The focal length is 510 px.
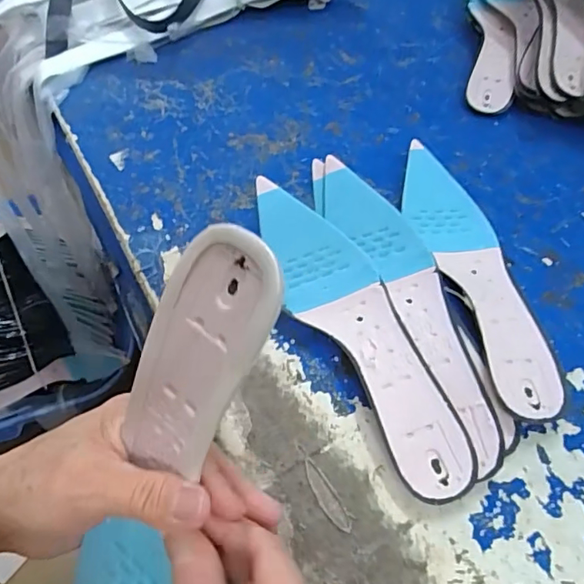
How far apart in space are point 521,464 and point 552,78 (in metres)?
0.373

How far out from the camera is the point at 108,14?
0.615m

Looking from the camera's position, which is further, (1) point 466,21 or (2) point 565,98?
(1) point 466,21

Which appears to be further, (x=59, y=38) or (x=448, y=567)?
(x=59, y=38)

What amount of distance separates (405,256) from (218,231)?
0.738ft

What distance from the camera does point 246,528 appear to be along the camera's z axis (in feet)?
0.745

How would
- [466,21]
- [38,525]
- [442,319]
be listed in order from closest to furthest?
1. [38,525]
2. [442,319]
3. [466,21]

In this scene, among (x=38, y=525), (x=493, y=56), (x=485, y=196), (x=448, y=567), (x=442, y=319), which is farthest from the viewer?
(x=493, y=56)

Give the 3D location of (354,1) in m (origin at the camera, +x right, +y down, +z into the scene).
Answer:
(0.082, -0.381, 0.676)

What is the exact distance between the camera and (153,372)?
0.227m

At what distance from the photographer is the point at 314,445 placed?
34.3cm

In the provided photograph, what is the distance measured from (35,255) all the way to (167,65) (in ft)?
1.321

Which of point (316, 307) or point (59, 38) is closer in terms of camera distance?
point (316, 307)

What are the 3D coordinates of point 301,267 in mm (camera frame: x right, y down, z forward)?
(7, -19, 391)

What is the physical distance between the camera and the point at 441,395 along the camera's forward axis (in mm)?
332

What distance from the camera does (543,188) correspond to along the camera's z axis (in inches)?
18.70

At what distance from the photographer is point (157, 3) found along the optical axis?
24.89 inches

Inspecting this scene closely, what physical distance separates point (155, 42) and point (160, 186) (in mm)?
239

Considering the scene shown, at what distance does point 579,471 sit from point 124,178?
1.455 feet

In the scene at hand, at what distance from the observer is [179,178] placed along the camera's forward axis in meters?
0.495

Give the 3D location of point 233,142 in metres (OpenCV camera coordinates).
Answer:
(-0.059, -0.152, 0.524)

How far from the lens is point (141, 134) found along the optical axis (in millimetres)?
534

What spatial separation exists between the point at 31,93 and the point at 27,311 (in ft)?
1.649
